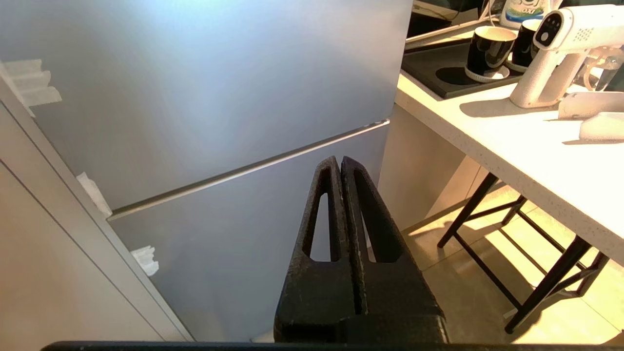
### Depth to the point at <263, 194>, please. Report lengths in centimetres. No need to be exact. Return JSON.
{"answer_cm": 68}

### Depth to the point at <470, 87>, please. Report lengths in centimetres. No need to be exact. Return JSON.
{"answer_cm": 72}

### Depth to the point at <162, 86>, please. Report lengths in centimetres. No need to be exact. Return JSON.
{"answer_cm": 45}

